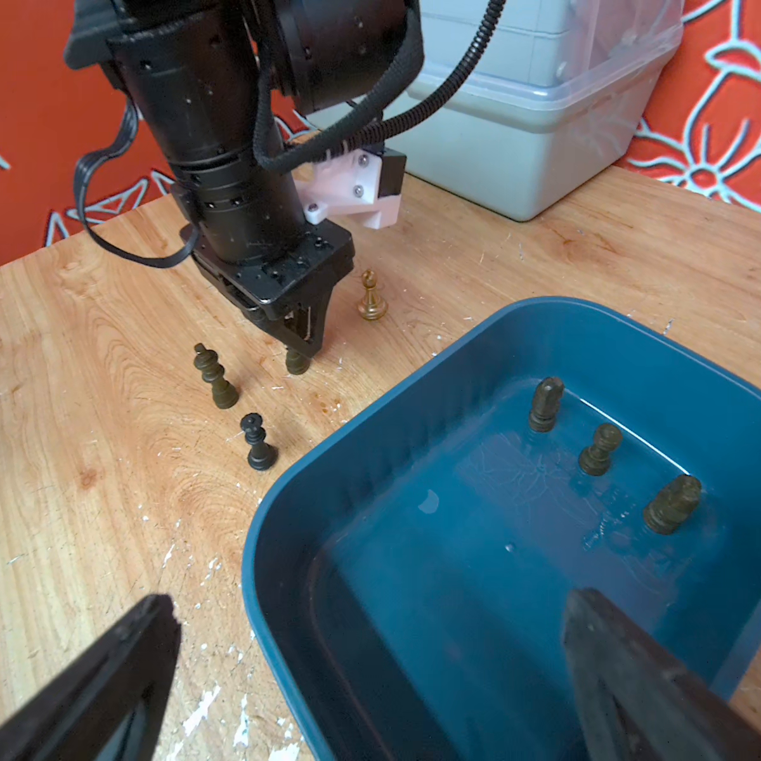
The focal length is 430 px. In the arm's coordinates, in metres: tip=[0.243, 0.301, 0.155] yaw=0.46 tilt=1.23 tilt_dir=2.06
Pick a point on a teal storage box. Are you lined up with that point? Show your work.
Teal storage box: pixel (498, 323)
Where the gripper would land, going straight down: (398, 715)
Error right in the picture: about 0.073 m
Error up in the picture: about 0.177 m
Picture right, in the arm's axes = (cos(yaw), sin(yaw)) = (cos(0.46), sin(0.46)) = (0.896, 0.444)
Picture up, in the arm's axes = (-sin(yaw), cos(yaw)) = (-0.444, 0.896)
Move = error right * picture right + error up * picture up = 0.073 * (0.896, 0.444) + 0.177 * (-0.444, 0.896) = (-0.013, 0.191) m
New position = tip + move = (0.243, 0.301) + (-0.013, 0.191) = (0.230, 0.492) m
Distance to move = sqrt((-0.013)^2 + 0.191^2) = 0.191 m
Lined up (within 0.02 m)? 0.191 >= 0.02, so no
